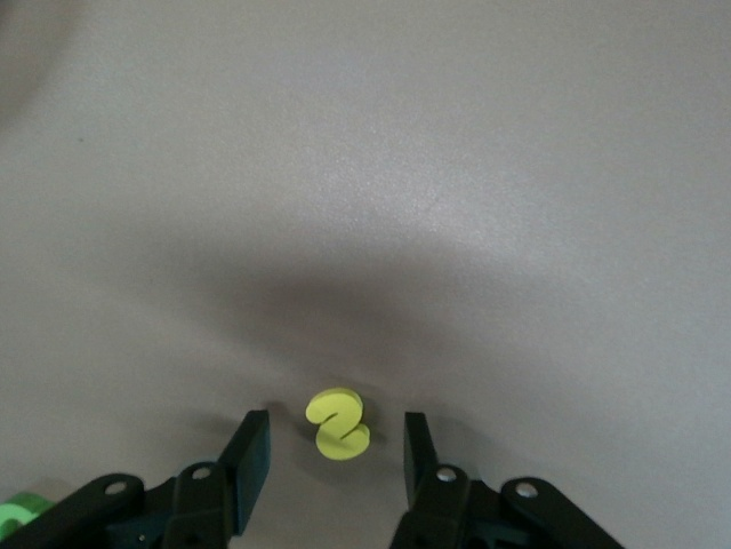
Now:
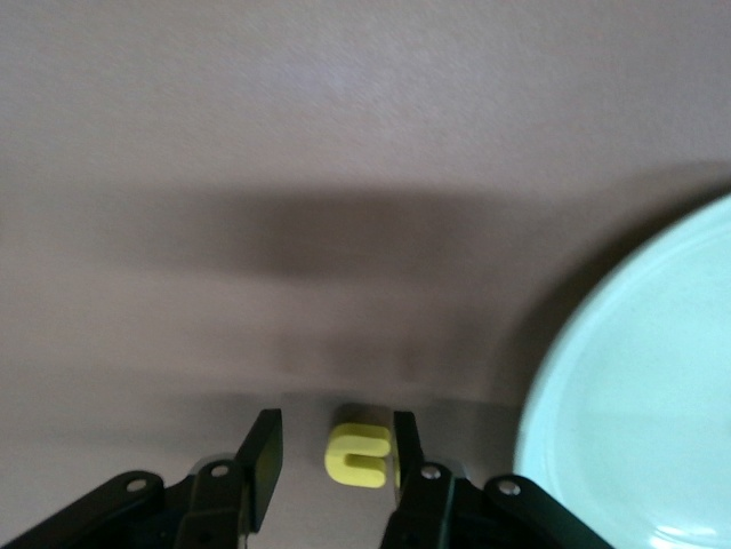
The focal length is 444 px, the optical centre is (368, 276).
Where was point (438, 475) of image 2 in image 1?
on the gripper
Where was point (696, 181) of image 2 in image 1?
out of view
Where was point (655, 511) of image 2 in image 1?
out of view
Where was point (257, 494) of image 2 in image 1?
on the gripper
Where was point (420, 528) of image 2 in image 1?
on the gripper
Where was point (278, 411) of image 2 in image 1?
on the gripper
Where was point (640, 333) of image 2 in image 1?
out of view
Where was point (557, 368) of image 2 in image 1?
out of view
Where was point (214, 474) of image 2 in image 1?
on the gripper
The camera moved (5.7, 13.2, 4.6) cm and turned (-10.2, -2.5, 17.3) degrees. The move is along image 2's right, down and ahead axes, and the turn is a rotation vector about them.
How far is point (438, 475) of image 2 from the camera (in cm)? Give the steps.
Match in image 1: it moves with the camera, so can't triangulate
Depth by eye ~ 11.4 cm
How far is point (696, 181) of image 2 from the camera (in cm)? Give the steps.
Match in image 1: out of view, so can't triangulate
Depth by eye ~ 14.4 cm
